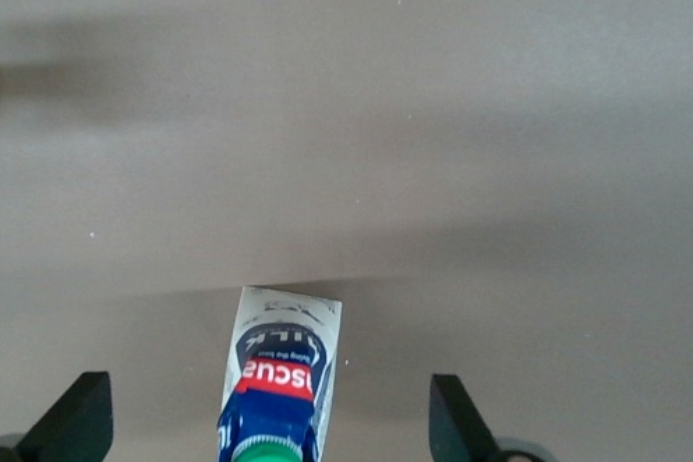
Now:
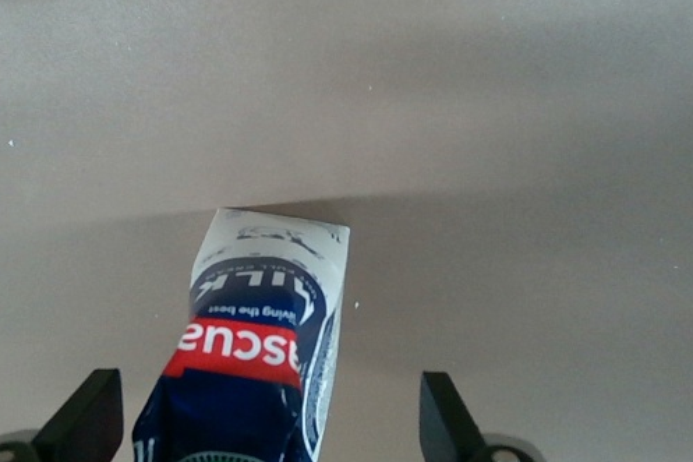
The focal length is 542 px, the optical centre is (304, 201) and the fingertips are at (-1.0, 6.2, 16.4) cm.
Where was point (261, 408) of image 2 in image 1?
[290, 412]
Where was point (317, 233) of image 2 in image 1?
[318, 306]
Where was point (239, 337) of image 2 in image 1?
[277, 370]
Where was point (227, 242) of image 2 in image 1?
[259, 312]
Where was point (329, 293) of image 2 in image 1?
[328, 349]
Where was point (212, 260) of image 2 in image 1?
[250, 324]
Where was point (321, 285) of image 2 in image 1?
[323, 342]
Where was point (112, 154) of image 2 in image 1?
[166, 243]
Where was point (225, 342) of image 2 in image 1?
[269, 373]
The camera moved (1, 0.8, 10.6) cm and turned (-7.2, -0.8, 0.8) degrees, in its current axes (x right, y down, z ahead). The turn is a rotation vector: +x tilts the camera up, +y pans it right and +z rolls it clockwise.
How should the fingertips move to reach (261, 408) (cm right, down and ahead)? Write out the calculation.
Match in image 1: (290, 412)
Lens distortion: small
Corrected for the turn = (290, 412) rotated by (7.2, 0.8, -0.8) degrees = (300, 337)
Disparity in y = 337 - 408 = -71 px
Pixels from centre = 337 - 201 = 136 px
Depth = (focal length · move down - pixels from centre · move ahead) / disparity = (542 · 0.8 - 136 · 10.6) / (-71) = (433.6 - 1441.6) / (-71) = -1008 / (-71) = 14.2 cm
Right of the camera = (x - centre x) · depth / focal length = (261 - 304) · 14.2 / 542 = -1.1 cm
Down from the camera = (y - centre y) · depth / focal length = (408 - 201) · 14.2 / 542 = 5.4 cm
From the fingertips = (right, down, depth) - fingertips = (-1.1, 5.4, 14.2) - (-1.0, 6.2, 16.4) = (-0.1, -0.8, -2.2) cm
Would the fingertips close on that exact spot? yes
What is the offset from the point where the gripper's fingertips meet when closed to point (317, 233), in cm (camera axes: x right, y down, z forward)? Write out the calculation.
Match in image 1: (318, 306)
Lens distortion: small, but the point shifts too little to triangulate reliably
Depth by eye ≈ 26.8 cm
Right of the camera = (x - centre x) · depth / focal length = (317 - 304) · 26.8 / 542 = 0.6 cm
Down from the camera = (y - centre y) · depth / focal length = (233 - 201) · 26.8 / 542 = 1.6 cm
From the fingertips = (right, down, depth) - fingertips = (0.6, 1.6, 26.8) - (-1.0, 6.2, 16.4) = (1.6, -4.6, 10.4) cm
Would the fingertips close on that exact spot? no
